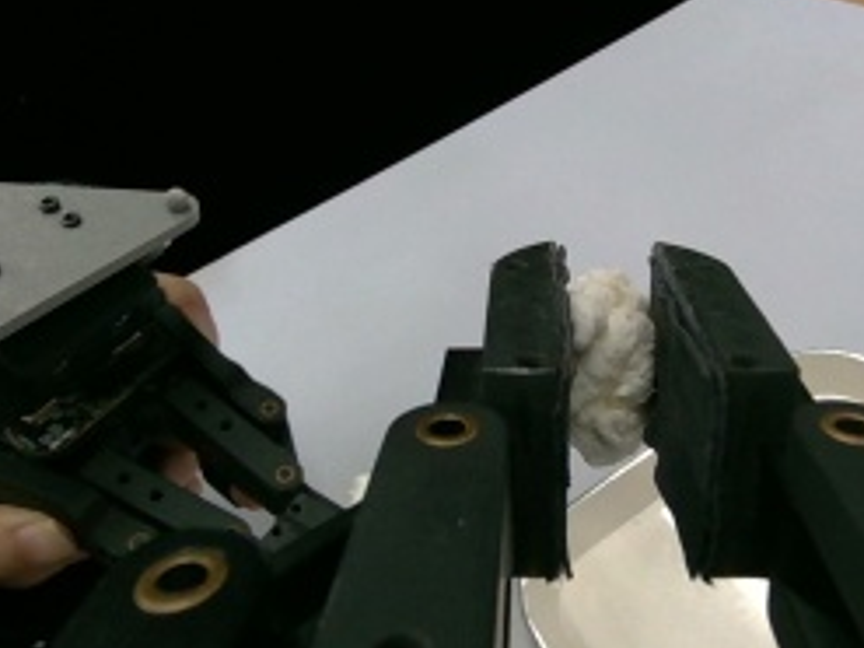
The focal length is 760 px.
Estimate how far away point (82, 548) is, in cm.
19.9
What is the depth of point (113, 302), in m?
0.19
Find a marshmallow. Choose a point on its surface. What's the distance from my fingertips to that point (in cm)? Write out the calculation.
Where the fingertips would meet: pixel (600, 317), depth ≈ 11.2 cm
Marshmallow: pixel (606, 359), depth ≈ 9.4 cm
Ahead = object depth - fingertip depth = 9.4 - 11.2 = -1.8 cm
Right of the fingertips ≈ -0.1 cm
Down from the fingertips ≈ 0.4 cm
Straight-line distance = sqrt(ahead^2 + right^2 + down^2) = sqrt((-1.8)^2 + (-0.1)^2 + 0.4^2) = 1.8 cm
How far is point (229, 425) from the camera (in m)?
0.21
